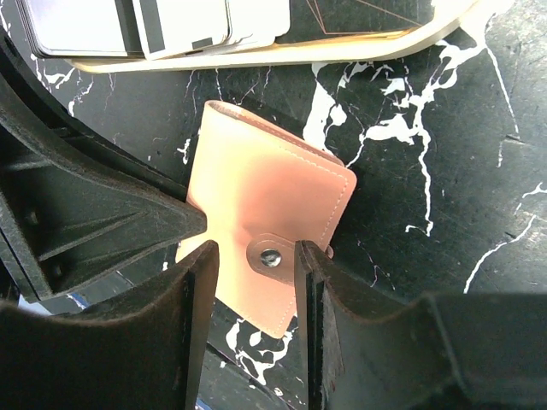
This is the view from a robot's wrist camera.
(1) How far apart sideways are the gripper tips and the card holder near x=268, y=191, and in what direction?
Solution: Seen from the wrist camera, the card holder is offset from the fingertips by 6 mm right.
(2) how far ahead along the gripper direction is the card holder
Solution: In the gripper's forward direction, the gap from the tips to the card holder measures 21 mm.
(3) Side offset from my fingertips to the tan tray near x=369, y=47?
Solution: The TCP must translate sideways to align with the tan tray, by 34 mm right.
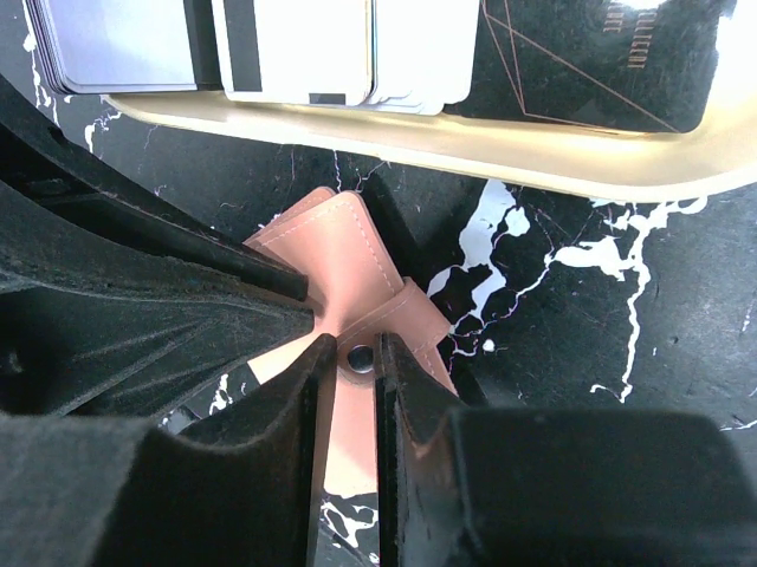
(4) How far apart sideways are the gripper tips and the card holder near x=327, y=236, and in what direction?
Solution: Seen from the wrist camera, the card holder is offset from the fingertips by 8 mm left.
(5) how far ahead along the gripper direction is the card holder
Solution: In the gripper's forward direction, the gap from the tips to the card holder measures 26 mm.
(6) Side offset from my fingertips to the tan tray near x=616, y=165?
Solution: The TCP must translate sideways to align with the tan tray, by 55 mm right.
